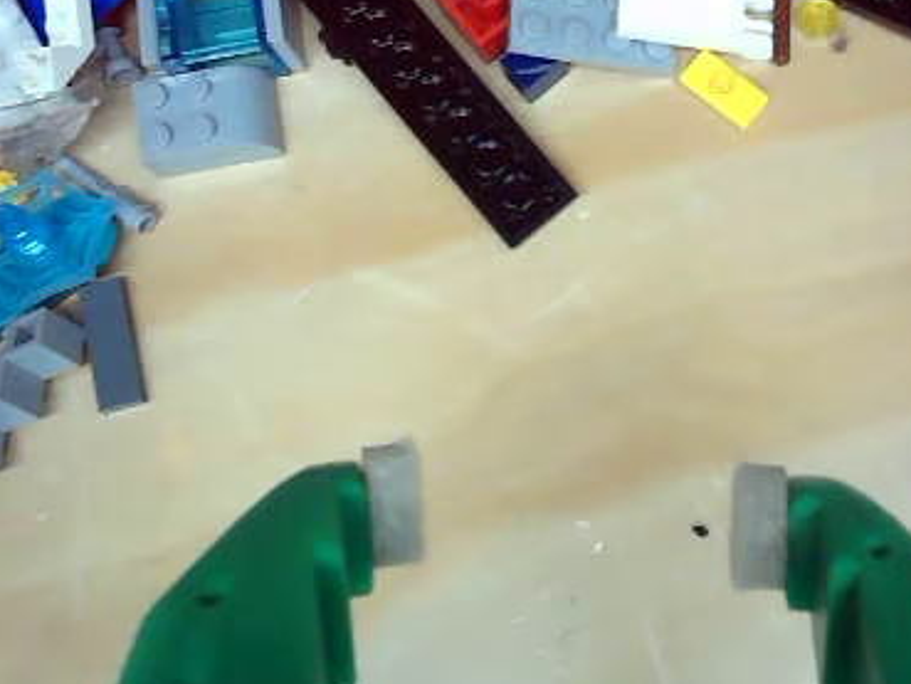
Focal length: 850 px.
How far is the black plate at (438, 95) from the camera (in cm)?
19.5
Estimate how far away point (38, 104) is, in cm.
18.9
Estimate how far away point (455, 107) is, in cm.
19.8
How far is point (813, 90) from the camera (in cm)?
20.7
